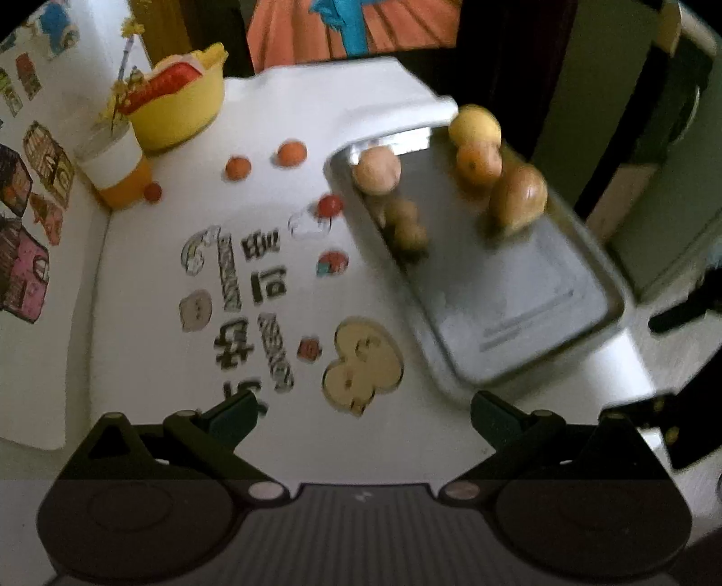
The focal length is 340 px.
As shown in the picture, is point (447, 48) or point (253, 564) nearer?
point (253, 564)

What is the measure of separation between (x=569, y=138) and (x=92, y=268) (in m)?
1.023

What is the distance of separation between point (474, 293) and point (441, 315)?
0.118 feet

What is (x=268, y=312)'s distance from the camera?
26.5cm

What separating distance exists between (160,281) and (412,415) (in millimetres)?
263

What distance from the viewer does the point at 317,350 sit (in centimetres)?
24.9

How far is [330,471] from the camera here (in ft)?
0.678

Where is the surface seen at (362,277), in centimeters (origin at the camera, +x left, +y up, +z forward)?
(0.1, 2.8, 27.7)

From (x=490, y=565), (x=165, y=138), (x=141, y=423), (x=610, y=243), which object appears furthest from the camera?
(x=610, y=243)

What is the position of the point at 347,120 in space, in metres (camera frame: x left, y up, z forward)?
(0.022, 0.252, 0.390)

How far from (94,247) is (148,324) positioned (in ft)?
0.483

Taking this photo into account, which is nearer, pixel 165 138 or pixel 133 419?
pixel 133 419

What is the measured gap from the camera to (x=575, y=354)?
219mm

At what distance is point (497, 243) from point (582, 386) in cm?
14.8

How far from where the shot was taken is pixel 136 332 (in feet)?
0.851

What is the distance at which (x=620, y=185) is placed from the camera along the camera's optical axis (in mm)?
644

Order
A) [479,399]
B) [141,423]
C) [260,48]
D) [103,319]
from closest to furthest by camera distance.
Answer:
[479,399], [141,423], [103,319], [260,48]

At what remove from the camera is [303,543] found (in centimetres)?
4.4

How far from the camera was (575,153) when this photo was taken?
0.679 meters

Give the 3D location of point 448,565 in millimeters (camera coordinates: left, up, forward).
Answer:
(-13, -39, 39)

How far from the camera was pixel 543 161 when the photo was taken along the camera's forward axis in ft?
2.684

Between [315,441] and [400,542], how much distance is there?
0.603 ft
